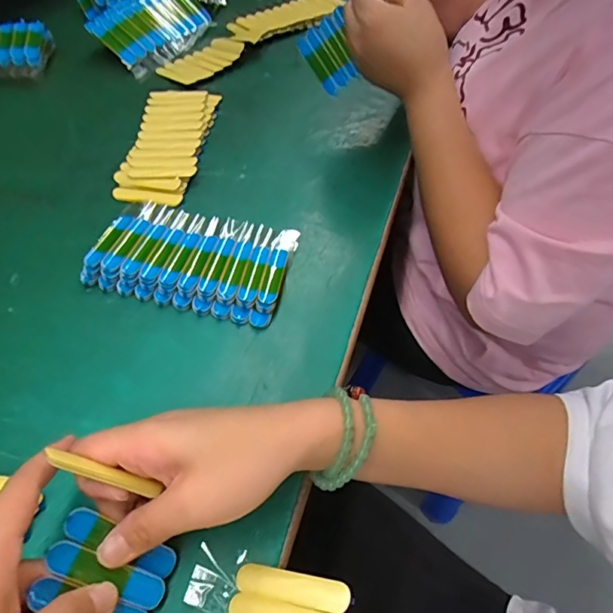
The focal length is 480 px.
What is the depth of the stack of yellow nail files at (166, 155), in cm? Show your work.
Opposite edges: (190, 90), (142, 203)
True span ≈ 12.4 cm
Span in pixels = √((190 − 142)² + (203 − 90)²) = 123 px
Distance = focal length × true span / span in pixels = 480 × 12.4 / 123 = 48.4 cm
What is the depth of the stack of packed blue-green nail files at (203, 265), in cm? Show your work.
Opposite edges: (96, 241), (284, 281)
True span ≈ 15.7 cm
Span in pixels = √((284 − 96)² + (281 − 241)²) = 192 px
Distance = focal length × true span / span in pixels = 480 × 15.7 / 192 = 39.2 cm
